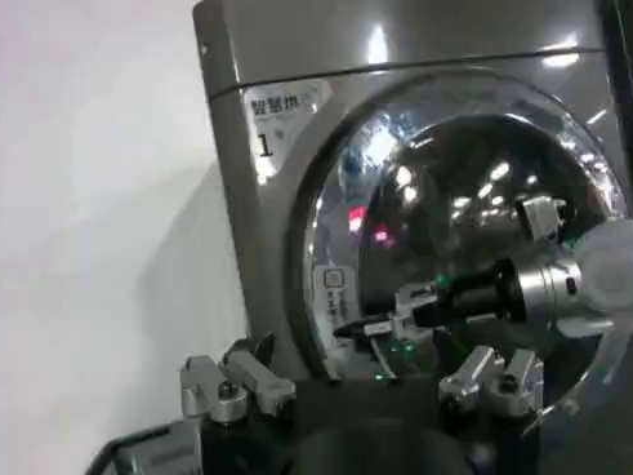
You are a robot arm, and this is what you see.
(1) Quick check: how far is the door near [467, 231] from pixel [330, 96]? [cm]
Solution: 27.4 cm
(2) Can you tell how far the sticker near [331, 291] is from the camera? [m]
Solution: 0.538 m
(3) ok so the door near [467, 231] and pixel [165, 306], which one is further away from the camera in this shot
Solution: pixel [165, 306]
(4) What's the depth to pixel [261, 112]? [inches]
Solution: 22.3 in
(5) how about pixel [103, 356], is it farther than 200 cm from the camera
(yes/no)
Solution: no
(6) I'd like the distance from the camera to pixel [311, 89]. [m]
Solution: 0.577 m
